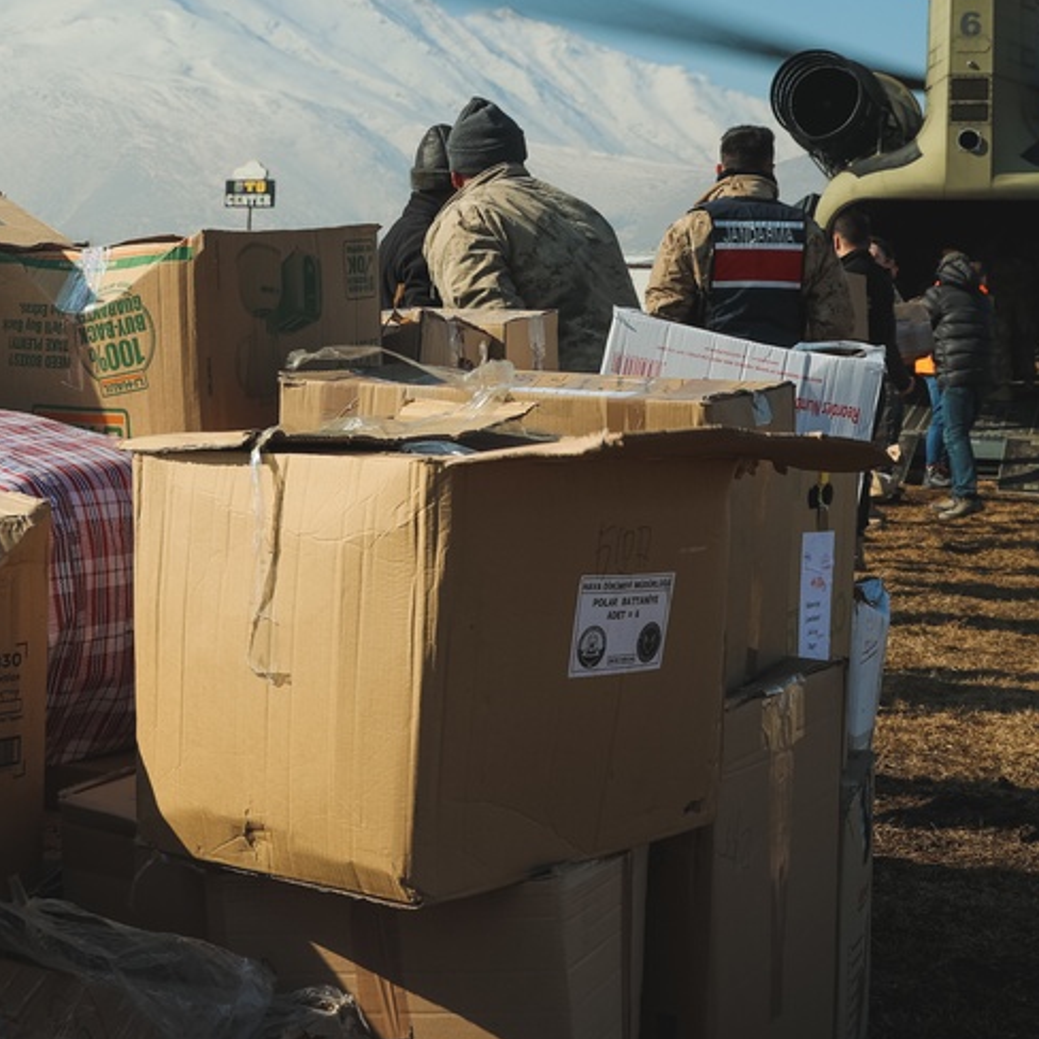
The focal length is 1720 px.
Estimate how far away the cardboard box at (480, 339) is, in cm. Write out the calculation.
Opposite edges: (380, 337), (557, 342)
Real size ≈ 39.1 cm
Apparent size = √((557 - 380)² + (342 - 337)²) = 177 px
Depth = focal length · real size / apparent size = 1720 · 39.1 / 177 = 380.0 cm
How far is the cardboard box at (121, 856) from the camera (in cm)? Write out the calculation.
Opposite edges: (132, 770), (132, 924)
Real size ≈ 20.1 cm
Apparent size = 924 - 770 = 154 px
Depth = focal length · real size / apparent size = 1720 · 20.1 / 154 = 224.5 cm
